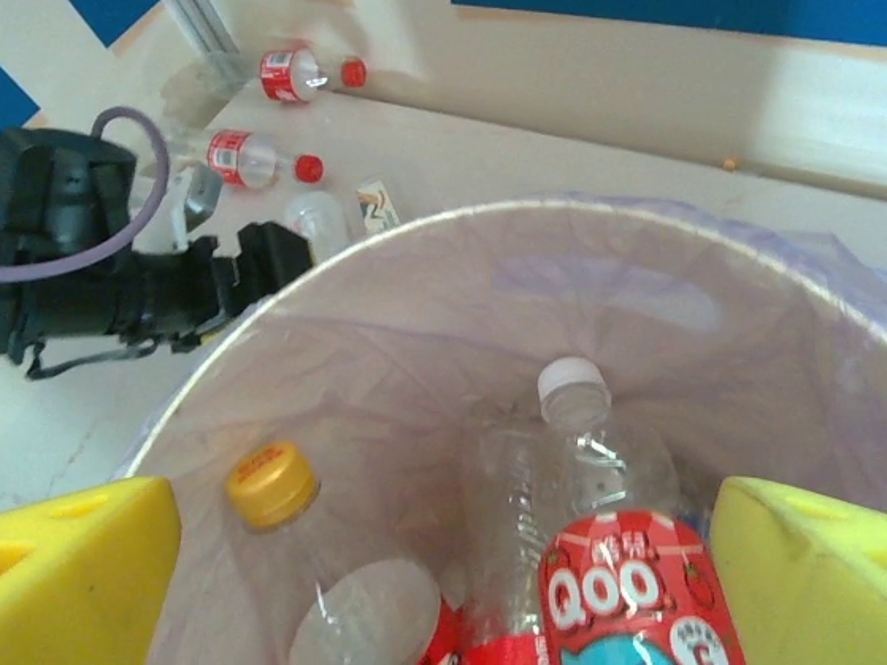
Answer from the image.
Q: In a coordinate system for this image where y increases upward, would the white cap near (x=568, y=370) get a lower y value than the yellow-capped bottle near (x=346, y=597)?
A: No.
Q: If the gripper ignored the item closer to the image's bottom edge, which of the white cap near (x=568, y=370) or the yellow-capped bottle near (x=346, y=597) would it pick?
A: The white cap.
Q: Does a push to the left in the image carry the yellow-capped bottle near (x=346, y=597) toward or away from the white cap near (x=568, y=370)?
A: Away from.
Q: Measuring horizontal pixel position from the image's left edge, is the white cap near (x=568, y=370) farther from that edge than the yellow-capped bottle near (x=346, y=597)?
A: Yes.
